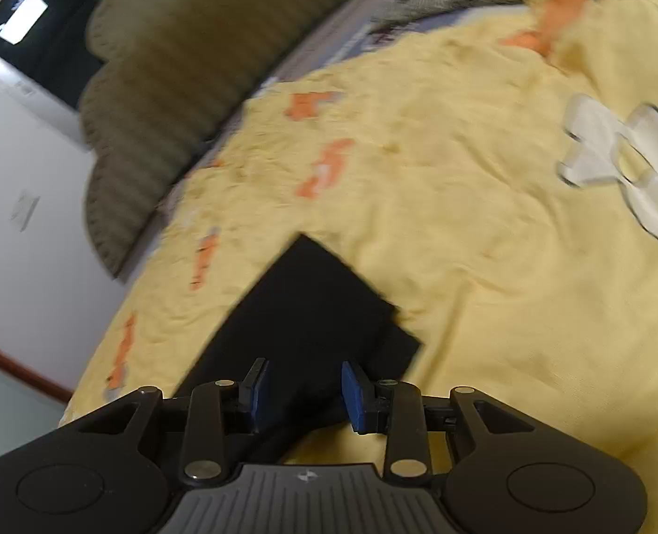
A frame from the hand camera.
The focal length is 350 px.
What distance separates the spot at pixel (25, 349) from the spot at pixel (466, 402)?
(A) 71 in (B) 134 in

A

What's the z-distance of the spot at pixel (577, 468) from the camera?
(A) 4 in (B) 2 in (C) 8 in (D) 16 in

B

If you measured from the camera, how much farther would the spot at pixel (198, 153) be than the spot at pixel (446, 422)?
(A) 10 in (B) 100 in (C) 22 in (D) 47 in

D

Depth to the spot at pixel (25, 349), please.
(A) 77 in (B) 45 in

B

Please tell me the depth of the spot at pixel (427, 363) as seen from the camera.
(A) 3 in (B) 1 in (C) 13 in (D) 6 in

D

Of the spot at pixel (466, 402) and the spot at pixel (199, 500), which sits deeper in the scene?
(A) the spot at pixel (466, 402) (B) the spot at pixel (199, 500)

A

Estimate the true distance between the spot at pixel (446, 422) and the spot at pixel (198, 153).
(A) 21 in (B) 56 in (C) 91 in (D) 34 in

B

